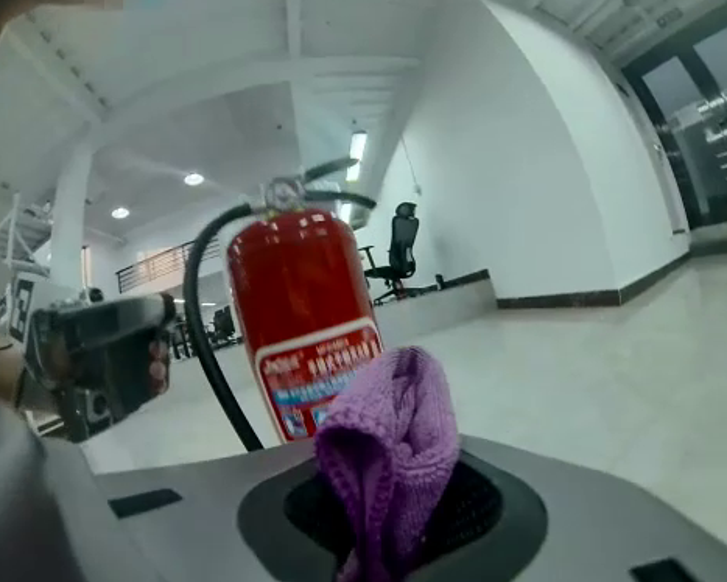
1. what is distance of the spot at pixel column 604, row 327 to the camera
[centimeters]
61.9
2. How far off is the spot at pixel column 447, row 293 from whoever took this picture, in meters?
1.710
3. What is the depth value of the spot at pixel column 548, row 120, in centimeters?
91.7
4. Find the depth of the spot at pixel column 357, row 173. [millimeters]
3733
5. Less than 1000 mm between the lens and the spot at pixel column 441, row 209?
no
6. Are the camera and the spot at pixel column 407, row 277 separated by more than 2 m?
yes
